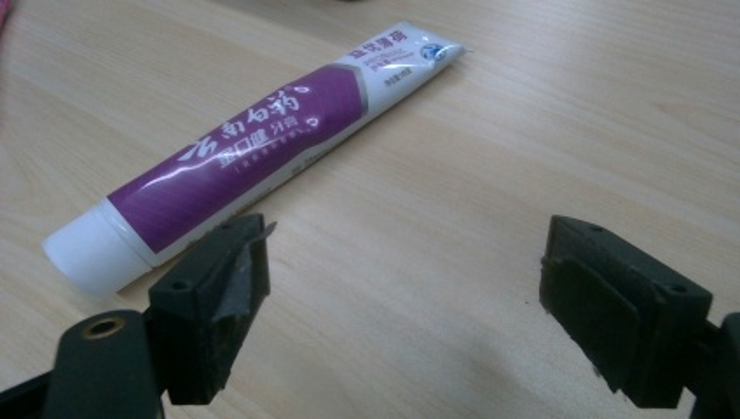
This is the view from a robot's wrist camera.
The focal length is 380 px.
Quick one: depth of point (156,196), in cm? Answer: ~13.0 centimetres
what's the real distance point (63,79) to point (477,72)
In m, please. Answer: ~0.226 metres
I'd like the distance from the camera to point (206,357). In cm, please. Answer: ~6.3 centimetres
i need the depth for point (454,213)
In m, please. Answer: ~0.157 metres
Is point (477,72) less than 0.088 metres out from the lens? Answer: No
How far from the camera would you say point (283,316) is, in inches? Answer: ~5.4 inches
